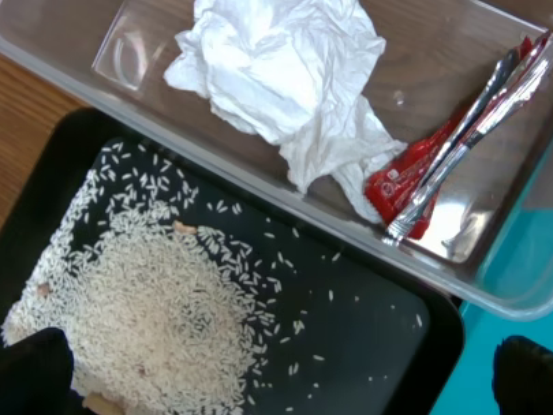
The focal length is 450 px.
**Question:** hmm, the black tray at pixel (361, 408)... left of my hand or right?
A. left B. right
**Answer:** B.

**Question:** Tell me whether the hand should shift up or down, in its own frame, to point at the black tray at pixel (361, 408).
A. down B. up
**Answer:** A.

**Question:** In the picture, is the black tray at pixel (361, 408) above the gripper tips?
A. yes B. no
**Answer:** B.

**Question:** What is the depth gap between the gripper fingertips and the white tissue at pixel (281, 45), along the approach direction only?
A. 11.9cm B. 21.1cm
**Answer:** B.

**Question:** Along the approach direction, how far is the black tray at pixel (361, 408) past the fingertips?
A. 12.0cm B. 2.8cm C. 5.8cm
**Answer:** A.

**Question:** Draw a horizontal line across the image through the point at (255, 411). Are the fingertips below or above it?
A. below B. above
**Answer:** B.

